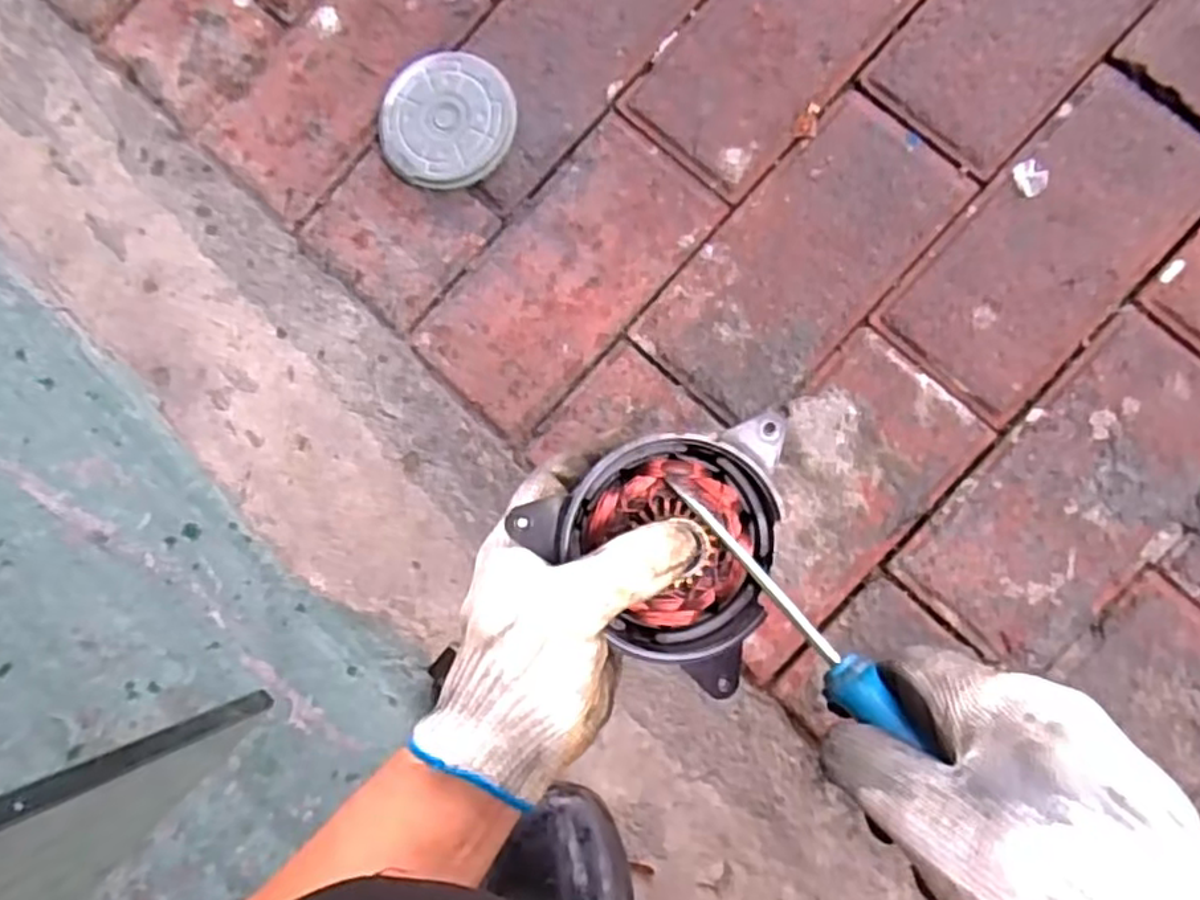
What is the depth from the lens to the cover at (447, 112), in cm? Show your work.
Edge pixels: (377, 120), (518, 120)
Physical size across the line of sight ≈ 10.1 cm
Apparent size = 518 - 377 = 141 px
Focal length ≈ 800 px
Distance from the camera = focal length * physical size / apparent size = 800 * 10.1 / 141 = 57.3 cm
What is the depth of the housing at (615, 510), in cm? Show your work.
Edge pixels: (726, 428), (726, 698)
Physical size across the line of sight ≈ 12.0 cm
Apparent size = 698 - 428 = 270 px
Distance from the camera = focal length * physical size / apparent size = 800 * 12.0 / 270 = 35.6 cm
